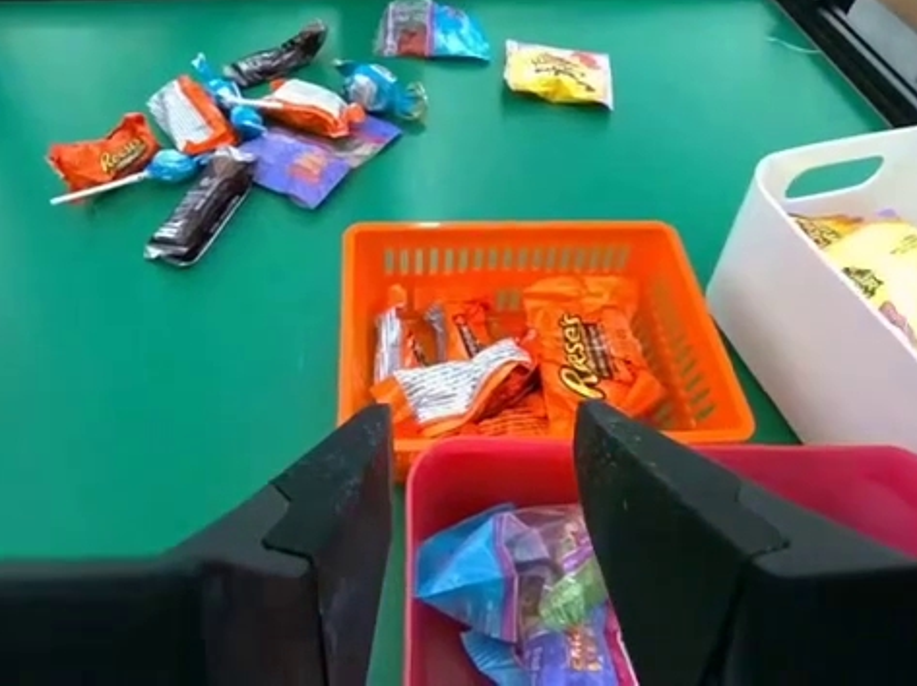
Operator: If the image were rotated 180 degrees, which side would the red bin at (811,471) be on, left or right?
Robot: left
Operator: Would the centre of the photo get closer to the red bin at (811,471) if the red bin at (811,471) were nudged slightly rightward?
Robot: no
